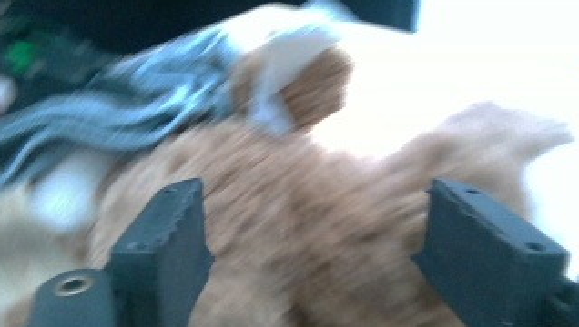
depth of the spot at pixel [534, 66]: 438 mm
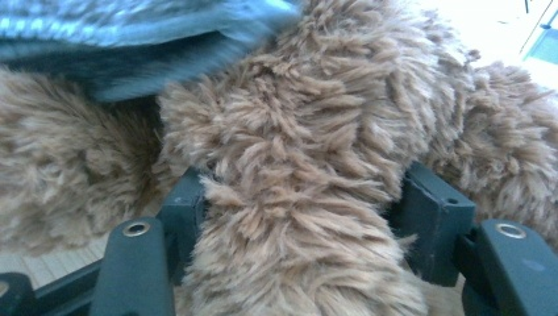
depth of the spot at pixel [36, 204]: 92 mm
